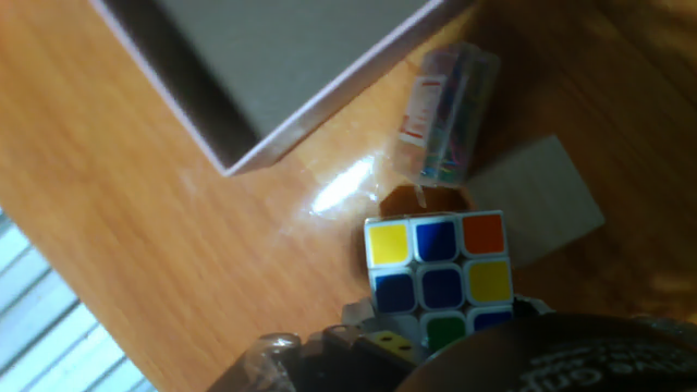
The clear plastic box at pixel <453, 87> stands 5.3 centimeters high.
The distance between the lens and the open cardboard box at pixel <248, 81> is 28.7 centimeters.
